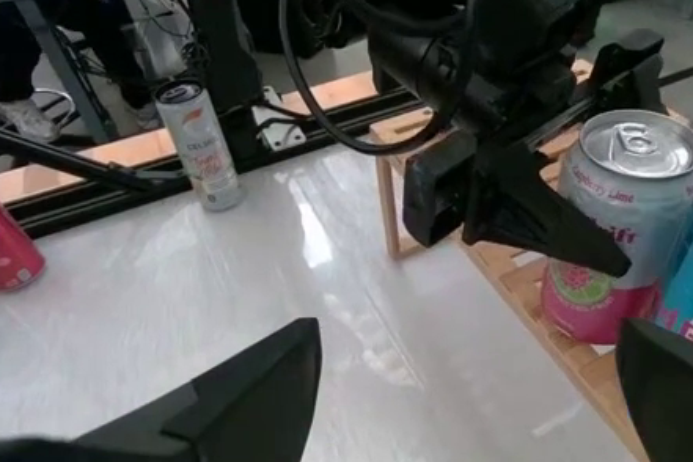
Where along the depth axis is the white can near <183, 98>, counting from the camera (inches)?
22.9 inches

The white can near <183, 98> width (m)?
0.055 metres

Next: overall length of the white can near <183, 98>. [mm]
158 millimetres

